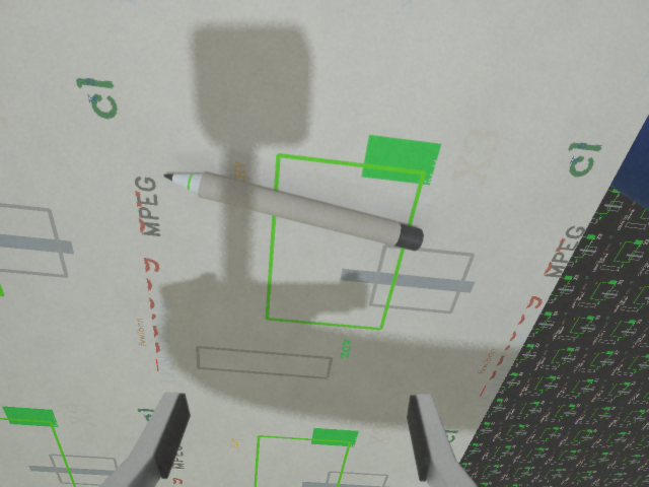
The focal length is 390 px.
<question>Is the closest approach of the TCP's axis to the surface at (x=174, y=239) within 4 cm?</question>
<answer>No</answer>
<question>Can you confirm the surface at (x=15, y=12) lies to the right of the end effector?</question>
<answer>No</answer>
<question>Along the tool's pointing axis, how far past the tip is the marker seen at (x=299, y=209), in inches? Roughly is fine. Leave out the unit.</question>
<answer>4</answer>
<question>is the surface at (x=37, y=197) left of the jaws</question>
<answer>Yes</answer>
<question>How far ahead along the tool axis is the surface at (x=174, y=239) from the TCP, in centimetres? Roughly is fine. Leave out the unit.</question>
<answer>10</answer>
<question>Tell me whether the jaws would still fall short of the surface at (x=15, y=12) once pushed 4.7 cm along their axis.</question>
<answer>Yes</answer>
